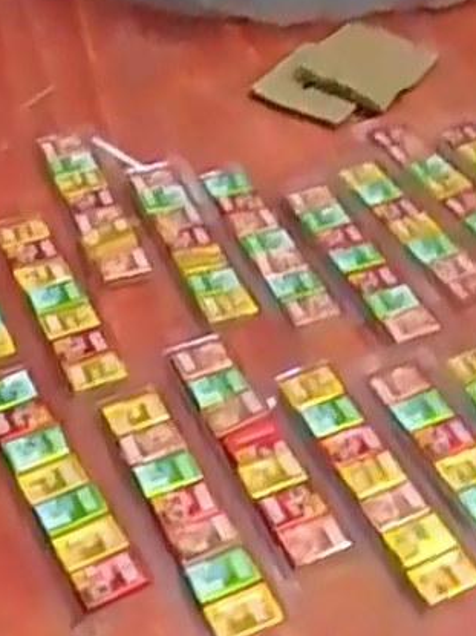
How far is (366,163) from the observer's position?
0.635 m

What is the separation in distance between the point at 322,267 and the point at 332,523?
15.5 cm

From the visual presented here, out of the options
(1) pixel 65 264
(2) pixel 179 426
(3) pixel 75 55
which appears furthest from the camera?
(3) pixel 75 55

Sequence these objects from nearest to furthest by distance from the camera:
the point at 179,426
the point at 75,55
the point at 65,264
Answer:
the point at 179,426, the point at 65,264, the point at 75,55

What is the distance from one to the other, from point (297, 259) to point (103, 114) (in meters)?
0.198

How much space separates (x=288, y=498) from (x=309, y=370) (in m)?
0.071

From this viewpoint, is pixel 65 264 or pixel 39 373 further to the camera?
pixel 65 264

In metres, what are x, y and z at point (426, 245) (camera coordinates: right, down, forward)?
(0.098, -0.038, 0.585)

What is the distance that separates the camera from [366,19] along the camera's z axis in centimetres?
76.1

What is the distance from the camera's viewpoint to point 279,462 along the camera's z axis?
0.475 meters

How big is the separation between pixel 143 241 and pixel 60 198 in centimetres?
5.7

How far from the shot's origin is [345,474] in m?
0.472

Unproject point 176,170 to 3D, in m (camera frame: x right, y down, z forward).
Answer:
(-0.034, -0.081, 0.617)

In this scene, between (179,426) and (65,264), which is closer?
(179,426)

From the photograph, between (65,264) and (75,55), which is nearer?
(65,264)

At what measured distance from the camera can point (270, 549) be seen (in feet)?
1.459

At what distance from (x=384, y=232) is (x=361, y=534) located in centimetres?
19.2

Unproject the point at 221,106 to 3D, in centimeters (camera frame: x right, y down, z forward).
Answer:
(-1.1, -13.3, 69.9)

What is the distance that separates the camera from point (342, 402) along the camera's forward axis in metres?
0.502

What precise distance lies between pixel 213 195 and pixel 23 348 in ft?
0.487

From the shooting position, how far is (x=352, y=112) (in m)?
0.681

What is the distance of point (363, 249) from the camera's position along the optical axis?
0.580m

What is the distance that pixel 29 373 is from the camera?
50.3 centimetres
